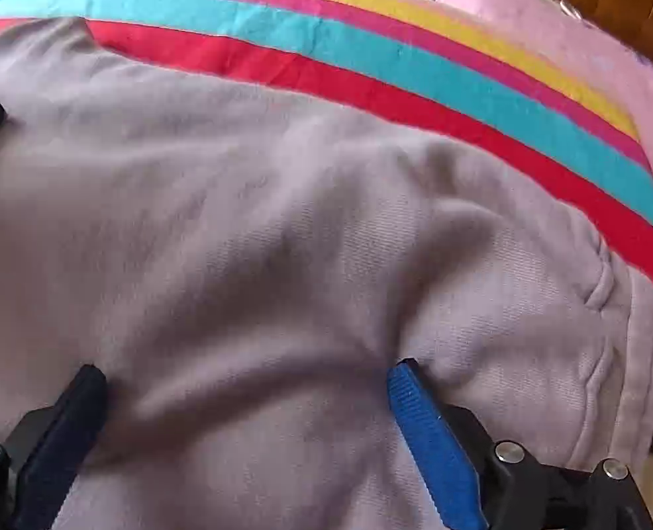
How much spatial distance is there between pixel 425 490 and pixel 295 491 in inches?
1.53

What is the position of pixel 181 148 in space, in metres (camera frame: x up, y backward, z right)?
(0.048, -0.156, -0.058)

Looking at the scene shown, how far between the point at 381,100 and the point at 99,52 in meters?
0.17

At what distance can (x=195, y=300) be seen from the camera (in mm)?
117

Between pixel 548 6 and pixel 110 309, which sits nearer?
pixel 110 309

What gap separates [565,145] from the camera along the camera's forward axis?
0.24 meters

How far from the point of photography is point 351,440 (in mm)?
110

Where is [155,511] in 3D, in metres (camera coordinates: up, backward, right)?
(-0.068, -0.090, -0.043)

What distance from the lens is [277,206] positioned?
13.3 centimetres

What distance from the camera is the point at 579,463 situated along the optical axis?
110mm

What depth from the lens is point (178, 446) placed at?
3.94 inches

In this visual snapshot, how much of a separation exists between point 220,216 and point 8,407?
0.10m

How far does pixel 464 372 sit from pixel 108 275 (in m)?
0.12

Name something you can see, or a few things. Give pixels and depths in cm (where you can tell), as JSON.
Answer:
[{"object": "gathered waistband", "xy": [607, 358]}, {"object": "pants", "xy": [216, 192], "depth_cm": 14.0}]

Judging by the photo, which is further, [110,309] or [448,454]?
[110,309]

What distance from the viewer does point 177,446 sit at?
100mm

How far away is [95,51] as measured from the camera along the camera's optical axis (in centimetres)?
19.3

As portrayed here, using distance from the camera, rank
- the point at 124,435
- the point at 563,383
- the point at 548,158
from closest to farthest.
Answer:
the point at 124,435
the point at 563,383
the point at 548,158
